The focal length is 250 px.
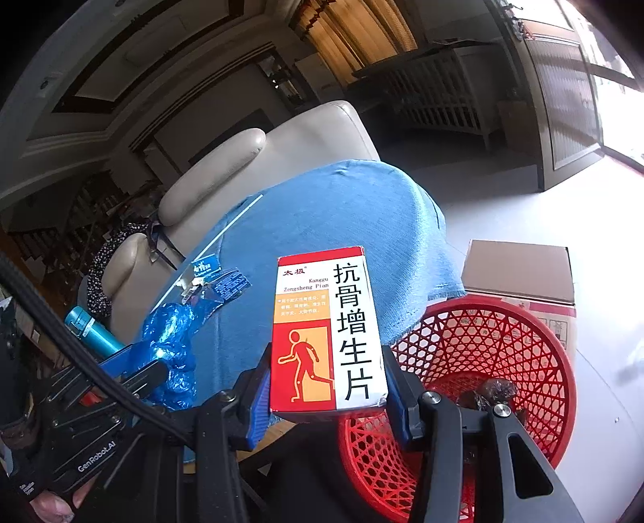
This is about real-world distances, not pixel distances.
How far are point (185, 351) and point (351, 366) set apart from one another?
16.1 cm

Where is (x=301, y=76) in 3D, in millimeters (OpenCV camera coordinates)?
(-440, -3678, 3230)

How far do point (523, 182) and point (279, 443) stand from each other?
1.64 metres

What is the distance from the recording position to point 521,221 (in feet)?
2.90

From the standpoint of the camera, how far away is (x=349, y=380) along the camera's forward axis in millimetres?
88

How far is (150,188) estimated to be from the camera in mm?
3116

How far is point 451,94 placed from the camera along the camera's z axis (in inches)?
48.02

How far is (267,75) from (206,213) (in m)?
4.43

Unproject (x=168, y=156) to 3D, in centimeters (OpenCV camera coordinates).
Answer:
(-297.8, -241.2, 351.6)

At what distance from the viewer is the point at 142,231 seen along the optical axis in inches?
37.29

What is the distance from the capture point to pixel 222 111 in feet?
11.29

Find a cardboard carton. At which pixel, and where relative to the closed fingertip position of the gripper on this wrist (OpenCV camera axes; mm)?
(519, 274), offset (343, -54, 212)

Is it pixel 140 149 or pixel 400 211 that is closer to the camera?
pixel 400 211

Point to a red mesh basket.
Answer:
[523, 362]

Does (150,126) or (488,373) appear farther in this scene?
(150,126)

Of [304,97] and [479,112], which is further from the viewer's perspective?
[304,97]

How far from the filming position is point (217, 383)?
0.28 meters

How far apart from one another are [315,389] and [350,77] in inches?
176.90

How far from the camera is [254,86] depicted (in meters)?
3.36
